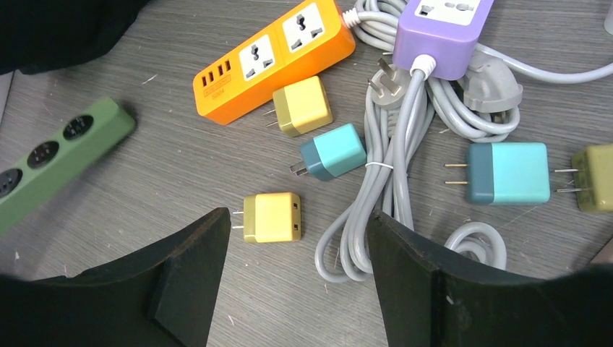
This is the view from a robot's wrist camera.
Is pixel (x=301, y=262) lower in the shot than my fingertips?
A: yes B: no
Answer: A: yes
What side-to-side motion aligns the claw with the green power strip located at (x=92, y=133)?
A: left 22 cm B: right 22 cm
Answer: A: left 22 cm
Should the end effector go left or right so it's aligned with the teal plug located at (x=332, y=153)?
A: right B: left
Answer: A: right
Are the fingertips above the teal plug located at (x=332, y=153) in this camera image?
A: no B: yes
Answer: A: no
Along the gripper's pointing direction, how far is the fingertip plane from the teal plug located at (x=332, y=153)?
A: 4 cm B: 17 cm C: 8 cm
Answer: C: 8 cm
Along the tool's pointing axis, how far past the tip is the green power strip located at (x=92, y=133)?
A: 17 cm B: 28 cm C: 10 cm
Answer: A: 17 cm
